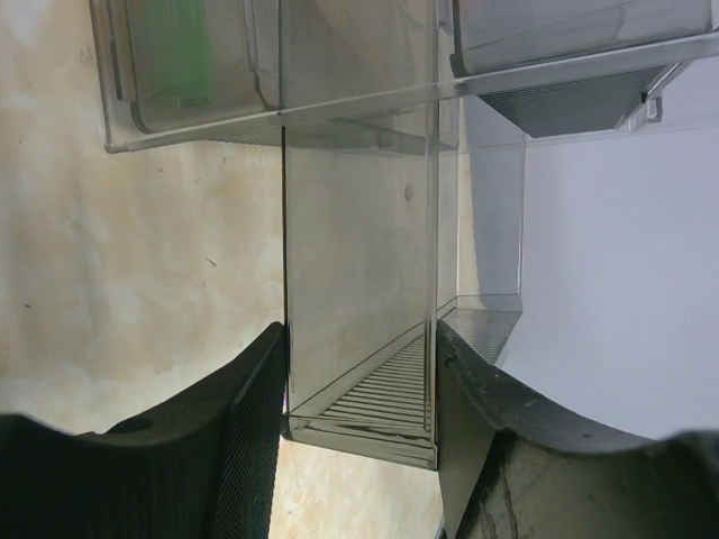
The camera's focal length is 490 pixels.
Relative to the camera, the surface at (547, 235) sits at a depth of 71.0 cm.
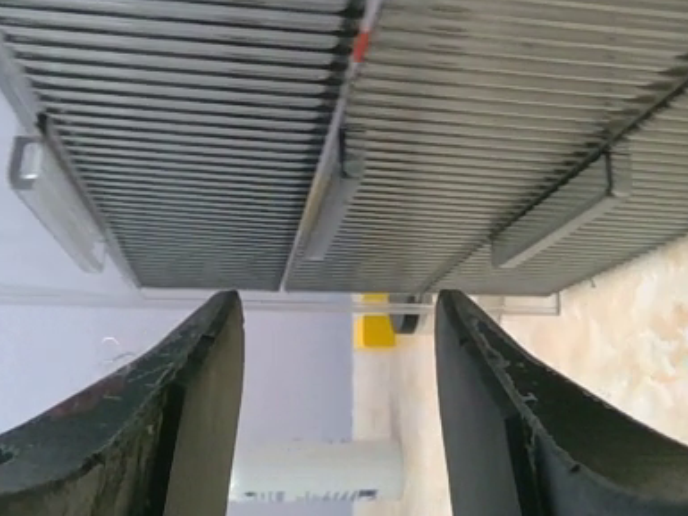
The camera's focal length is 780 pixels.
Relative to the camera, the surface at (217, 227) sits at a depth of 19.9 cm.
